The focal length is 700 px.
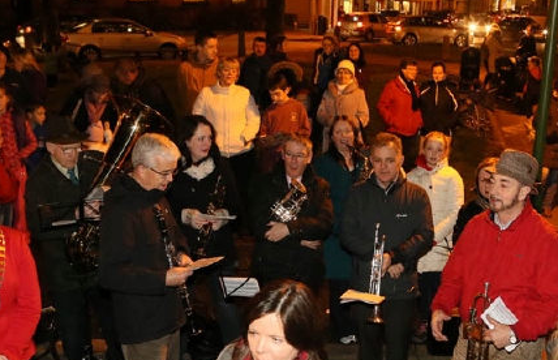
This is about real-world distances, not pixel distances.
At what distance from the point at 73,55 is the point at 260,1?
20.1 metres

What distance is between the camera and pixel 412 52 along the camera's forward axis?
32094 mm

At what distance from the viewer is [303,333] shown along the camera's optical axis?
283cm

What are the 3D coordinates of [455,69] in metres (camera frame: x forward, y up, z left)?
(23.81, 3.74, -6.01)

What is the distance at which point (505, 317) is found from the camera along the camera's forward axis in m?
3.98

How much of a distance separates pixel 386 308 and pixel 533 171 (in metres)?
1.88

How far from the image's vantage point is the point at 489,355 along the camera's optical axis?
4.18 meters

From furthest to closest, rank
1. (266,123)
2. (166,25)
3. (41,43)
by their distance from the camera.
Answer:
(166,25)
(41,43)
(266,123)

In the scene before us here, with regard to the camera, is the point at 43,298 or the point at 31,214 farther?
the point at 43,298

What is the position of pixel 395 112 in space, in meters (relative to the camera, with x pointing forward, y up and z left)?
(9.97, 0.95, -1.66)

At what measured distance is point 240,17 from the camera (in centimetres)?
4303

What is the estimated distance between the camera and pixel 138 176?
425cm

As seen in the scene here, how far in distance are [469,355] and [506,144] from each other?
6908mm

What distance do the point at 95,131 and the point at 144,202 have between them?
3.25 metres

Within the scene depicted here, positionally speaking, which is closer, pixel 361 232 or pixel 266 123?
pixel 361 232

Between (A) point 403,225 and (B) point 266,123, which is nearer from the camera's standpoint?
(A) point 403,225

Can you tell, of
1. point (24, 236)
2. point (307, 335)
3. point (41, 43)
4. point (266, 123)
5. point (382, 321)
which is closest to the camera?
point (307, 335)

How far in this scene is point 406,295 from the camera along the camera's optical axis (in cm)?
544

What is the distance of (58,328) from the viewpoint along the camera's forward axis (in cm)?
587

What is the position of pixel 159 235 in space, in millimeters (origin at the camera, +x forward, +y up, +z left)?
(4314, -338, 709)

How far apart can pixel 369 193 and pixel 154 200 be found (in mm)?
1835

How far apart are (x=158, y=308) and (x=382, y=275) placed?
1.87 m

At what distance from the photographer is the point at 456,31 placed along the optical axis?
1404 inches
